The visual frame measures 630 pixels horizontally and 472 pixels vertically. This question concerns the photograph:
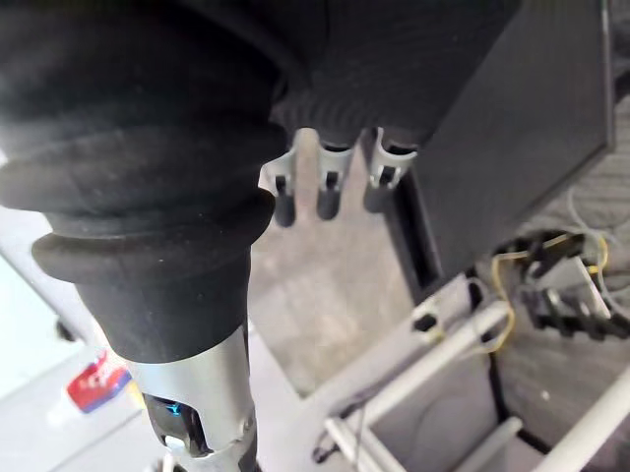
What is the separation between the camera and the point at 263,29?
0.05 m

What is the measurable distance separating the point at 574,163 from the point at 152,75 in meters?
0.48

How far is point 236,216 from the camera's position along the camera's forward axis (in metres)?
0.06

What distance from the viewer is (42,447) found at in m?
0.63

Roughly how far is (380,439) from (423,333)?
381 millimetres

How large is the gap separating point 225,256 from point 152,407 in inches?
1.65

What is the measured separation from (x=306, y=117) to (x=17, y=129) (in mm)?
59

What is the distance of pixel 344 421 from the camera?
91.4 cm

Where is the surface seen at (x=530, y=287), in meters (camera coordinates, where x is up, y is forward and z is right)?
(-0.108, 0.842, 0.627)

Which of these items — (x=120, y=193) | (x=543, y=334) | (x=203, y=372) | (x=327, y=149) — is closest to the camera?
(x=120, y=193)

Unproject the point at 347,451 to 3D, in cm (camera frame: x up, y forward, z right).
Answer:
(-57.2, 84.8, 11.7)

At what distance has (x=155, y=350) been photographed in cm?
6.1

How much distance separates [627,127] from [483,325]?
0.63 meters

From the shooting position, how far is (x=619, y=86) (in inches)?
17.63

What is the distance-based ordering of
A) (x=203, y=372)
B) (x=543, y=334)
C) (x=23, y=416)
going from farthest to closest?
(x=543, y=334) > (x=23, y=416) > (x=203, y=372)

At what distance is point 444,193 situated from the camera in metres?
0.29

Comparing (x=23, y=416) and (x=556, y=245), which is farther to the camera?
(x=556, y=245)

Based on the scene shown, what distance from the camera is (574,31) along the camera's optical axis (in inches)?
12.26

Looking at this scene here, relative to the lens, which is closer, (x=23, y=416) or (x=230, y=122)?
(x=230, y=122)

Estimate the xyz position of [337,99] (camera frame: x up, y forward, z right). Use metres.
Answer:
(0.037, 0.074, 0.008)

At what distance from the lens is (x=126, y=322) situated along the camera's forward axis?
0.189ft

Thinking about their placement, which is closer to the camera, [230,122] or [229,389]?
[230,122]

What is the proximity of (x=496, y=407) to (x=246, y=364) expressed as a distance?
155.9 centimetres
